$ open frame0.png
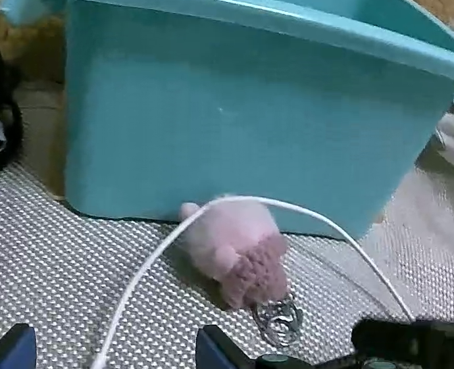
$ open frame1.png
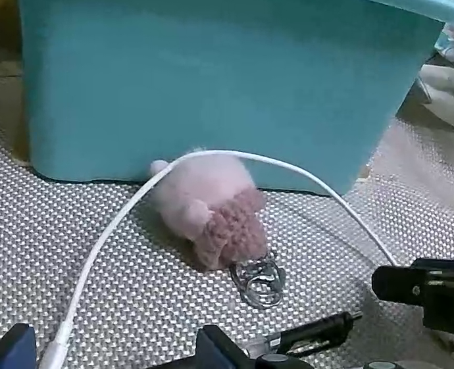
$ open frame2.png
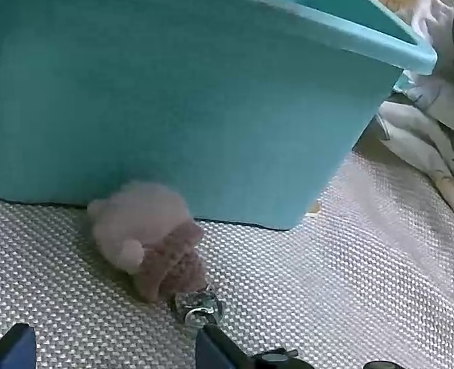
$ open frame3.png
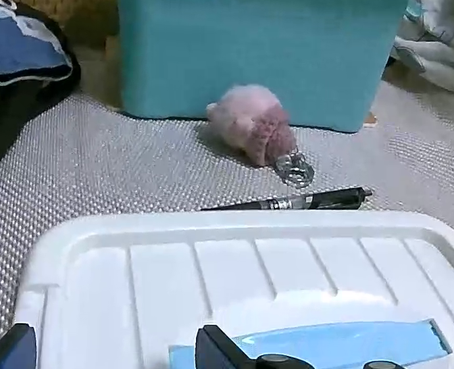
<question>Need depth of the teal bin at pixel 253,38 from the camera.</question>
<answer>357 mm</answer>
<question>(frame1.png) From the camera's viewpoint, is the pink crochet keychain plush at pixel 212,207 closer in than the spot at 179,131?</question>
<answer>yes</answer>
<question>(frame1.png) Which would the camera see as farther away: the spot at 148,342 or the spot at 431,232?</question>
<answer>the spot at 431,232</answer>
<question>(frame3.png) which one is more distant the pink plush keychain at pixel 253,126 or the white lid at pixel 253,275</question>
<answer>the pink plush keychain</answer>
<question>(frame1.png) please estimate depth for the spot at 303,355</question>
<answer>220 mm</answer>
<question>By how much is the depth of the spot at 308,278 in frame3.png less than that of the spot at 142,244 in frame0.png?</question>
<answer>42 mm</answer>
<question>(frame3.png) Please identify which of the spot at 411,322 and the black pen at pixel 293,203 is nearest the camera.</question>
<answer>the spot at 411,322</answer>
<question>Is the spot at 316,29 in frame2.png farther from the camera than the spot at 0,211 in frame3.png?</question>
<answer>no</answer>
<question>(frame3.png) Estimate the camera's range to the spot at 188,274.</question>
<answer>230 mm</answer>
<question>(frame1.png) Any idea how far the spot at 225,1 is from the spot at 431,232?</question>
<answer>213 mm</answer>
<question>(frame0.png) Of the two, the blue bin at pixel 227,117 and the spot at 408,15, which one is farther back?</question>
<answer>the spot at 408,15</answer>
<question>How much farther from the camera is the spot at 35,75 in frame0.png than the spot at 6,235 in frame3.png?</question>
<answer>183 mm</answer>
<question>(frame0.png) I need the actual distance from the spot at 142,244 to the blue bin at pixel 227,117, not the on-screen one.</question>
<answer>91 mm</answer>
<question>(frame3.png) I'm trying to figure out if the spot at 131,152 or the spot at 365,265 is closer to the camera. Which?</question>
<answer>the spot at 365,265</answer>
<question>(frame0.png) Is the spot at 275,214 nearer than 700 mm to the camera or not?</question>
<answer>yes</answer>
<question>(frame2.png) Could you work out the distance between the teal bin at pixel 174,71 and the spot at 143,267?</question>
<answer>95 mm</answer>
